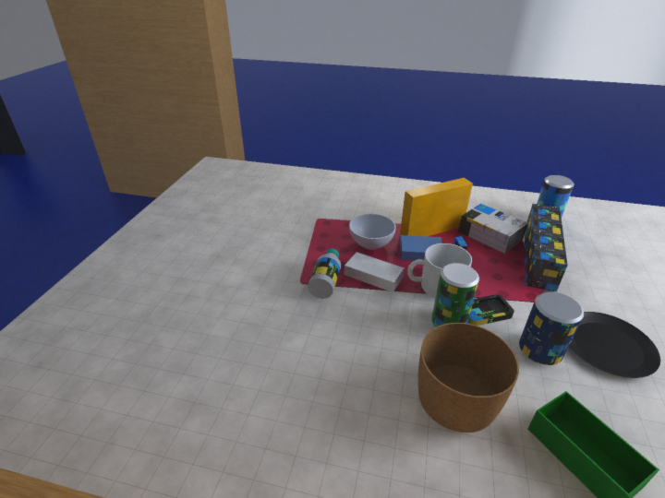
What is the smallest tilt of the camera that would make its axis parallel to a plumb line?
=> 54 deg
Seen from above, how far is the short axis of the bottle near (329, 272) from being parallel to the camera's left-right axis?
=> 12 deg
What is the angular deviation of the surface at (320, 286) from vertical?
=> 0 deg
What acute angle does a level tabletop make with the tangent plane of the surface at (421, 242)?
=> 0 deg
